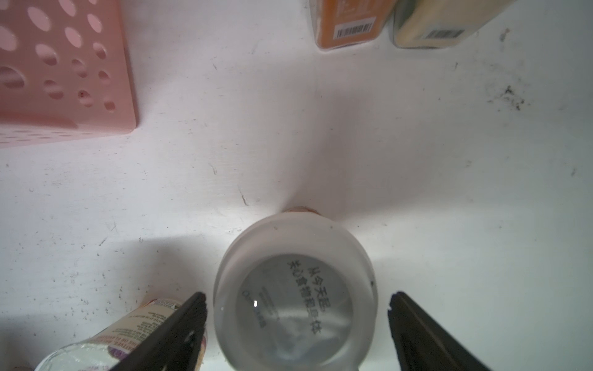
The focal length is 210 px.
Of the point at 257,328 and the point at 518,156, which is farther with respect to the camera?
the point at 518,156

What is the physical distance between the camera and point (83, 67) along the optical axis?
11.3 centimetres

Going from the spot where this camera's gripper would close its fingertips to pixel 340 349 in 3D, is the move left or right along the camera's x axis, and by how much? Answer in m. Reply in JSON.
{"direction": "right", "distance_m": 0.017}

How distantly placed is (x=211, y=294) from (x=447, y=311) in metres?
0.189

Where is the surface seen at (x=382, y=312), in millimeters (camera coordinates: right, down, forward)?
(69, 96, 166)

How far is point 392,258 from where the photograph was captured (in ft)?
0.526

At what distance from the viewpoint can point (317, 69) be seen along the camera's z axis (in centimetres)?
14.5

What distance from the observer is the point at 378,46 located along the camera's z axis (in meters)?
0.142

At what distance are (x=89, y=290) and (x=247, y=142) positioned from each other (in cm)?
17.9

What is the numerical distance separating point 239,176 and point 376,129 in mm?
105

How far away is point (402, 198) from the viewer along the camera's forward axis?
0.154 m

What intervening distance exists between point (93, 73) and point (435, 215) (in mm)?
236

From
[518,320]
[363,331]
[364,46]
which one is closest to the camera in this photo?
[363,331]

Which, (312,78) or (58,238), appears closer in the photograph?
(312,78)

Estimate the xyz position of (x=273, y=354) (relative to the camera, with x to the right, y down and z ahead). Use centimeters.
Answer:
(-1.0, 6.7, 8.7)

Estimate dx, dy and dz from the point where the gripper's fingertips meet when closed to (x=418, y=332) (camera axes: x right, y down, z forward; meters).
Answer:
(0.040, -0.004, -0.025)

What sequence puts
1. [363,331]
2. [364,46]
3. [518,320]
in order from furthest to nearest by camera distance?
[518,320], [364,46], [363,331]

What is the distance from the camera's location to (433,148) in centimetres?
14.9

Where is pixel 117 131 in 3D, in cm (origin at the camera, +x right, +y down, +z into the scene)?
(-11.9, -3.2, 13.8)

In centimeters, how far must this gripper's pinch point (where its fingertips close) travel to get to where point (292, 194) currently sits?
7.5

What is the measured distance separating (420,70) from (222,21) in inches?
5.51

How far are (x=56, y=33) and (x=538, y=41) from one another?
277 mm

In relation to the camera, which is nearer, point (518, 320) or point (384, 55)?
point (384, 55)

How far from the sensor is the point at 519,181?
14.9 cm

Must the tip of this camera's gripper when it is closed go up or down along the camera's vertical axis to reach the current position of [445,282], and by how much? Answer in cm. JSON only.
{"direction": "down", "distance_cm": 2.1}

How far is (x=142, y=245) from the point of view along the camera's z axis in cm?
16.7

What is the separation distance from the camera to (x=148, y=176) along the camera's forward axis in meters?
0.159
